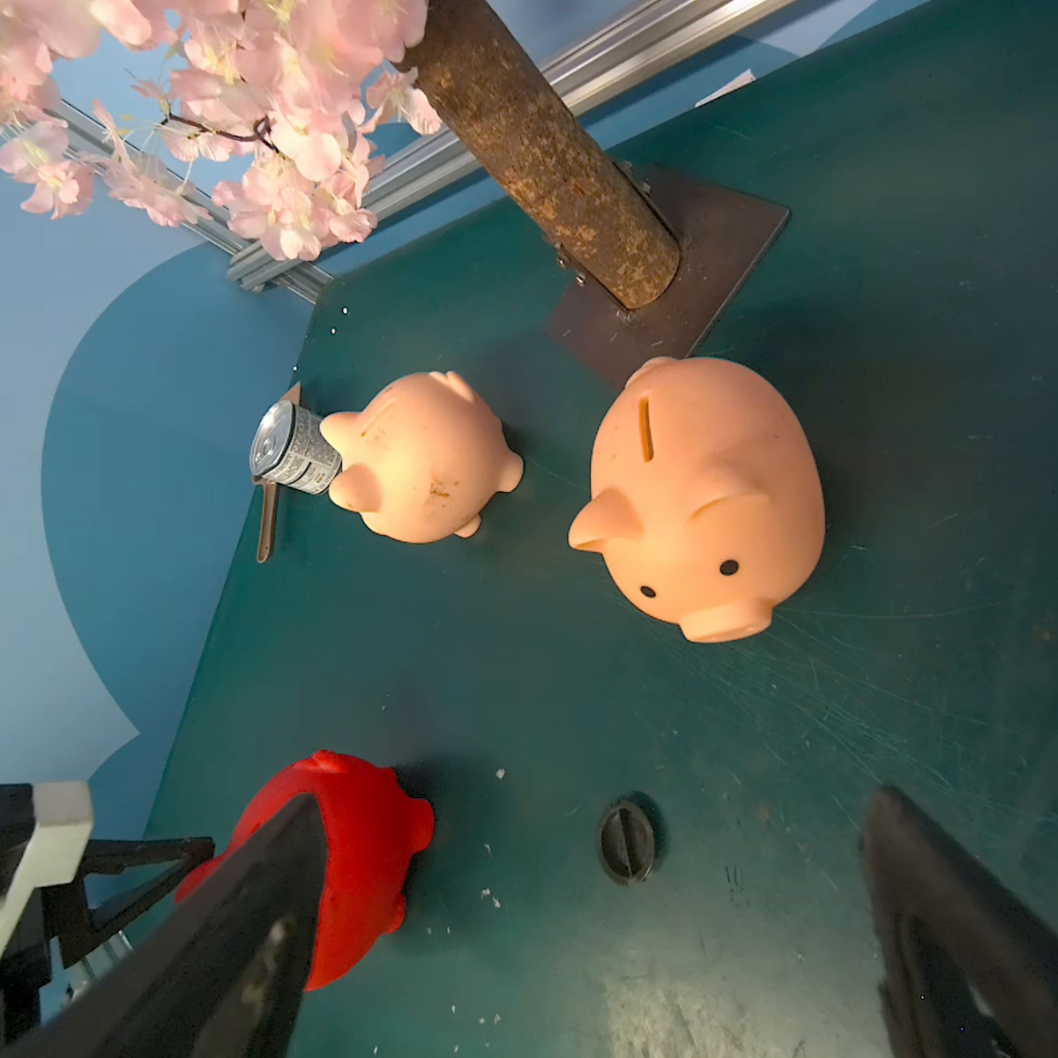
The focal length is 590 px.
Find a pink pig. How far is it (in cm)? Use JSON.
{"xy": [705, 512], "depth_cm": 22.5}
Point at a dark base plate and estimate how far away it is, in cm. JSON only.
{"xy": [729, 226], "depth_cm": 39.1}
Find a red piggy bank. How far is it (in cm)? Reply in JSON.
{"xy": [376, 821], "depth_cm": 35.0}
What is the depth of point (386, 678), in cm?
46.5
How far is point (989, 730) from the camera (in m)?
0.233
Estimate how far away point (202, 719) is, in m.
0.629
